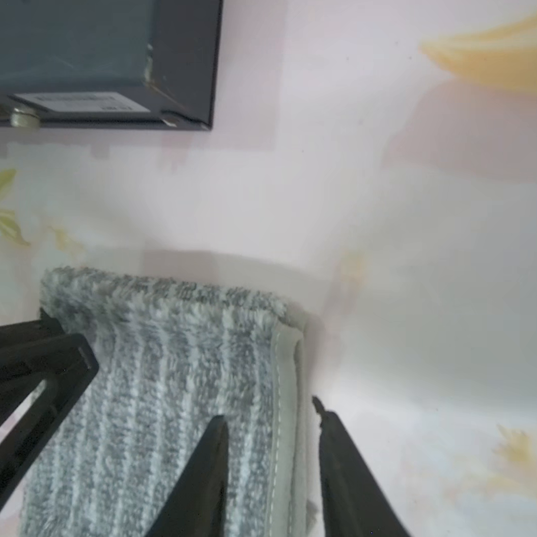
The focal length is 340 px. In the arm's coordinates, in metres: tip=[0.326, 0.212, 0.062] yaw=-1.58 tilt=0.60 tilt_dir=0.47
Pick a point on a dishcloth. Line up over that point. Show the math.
Dishcloth: at (195, 348)
Going straight down, the gripper lands at: (303, 385)
Error right in the picture ≈ -0.042 m
Error up in the picture ≈ 0.012 m
Picture right, in the arm's axes = (cos(yaw), sin(yaw)) = (cos(-1.58), sin(-1.58)) = (-0.009, -1.000)
Picture up, in the arm's axes = (-sin(yaw), cos(yaw)) = (1.000, -0.009)
Move = error right × picture right + error up × picture up = -0.042 × (-0.009, -1.000) + 0.012 × (1.000, -0.009) = (0.012, 0.042) m
New position = tip + move = (0.326, 0.212) + (0.012, 0.042) = (0.338, 0.254) m
Distance to move = √(0.012² + 0.042²) = 0.044 m
Lined up before the move (within 0.02 m)? 0.044 ≥ 0.02, so no
